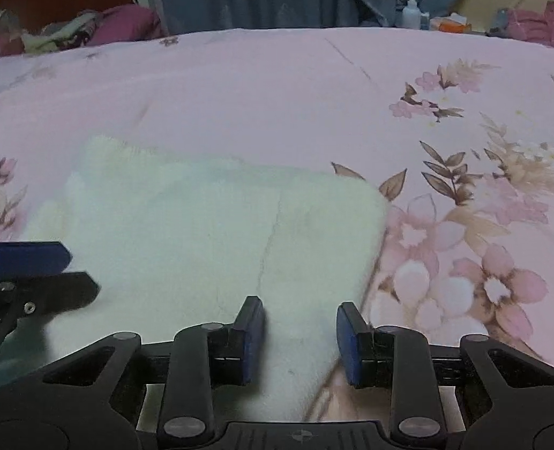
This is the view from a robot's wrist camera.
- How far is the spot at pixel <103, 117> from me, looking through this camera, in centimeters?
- 33.7 cm
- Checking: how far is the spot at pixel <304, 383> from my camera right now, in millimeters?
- 132 mm
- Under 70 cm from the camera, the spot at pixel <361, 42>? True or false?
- True
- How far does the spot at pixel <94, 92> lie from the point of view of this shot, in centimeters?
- 37.2 cm
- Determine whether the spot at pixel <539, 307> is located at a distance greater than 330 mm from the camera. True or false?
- False
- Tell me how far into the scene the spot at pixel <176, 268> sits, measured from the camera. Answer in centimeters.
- 16.9 cm
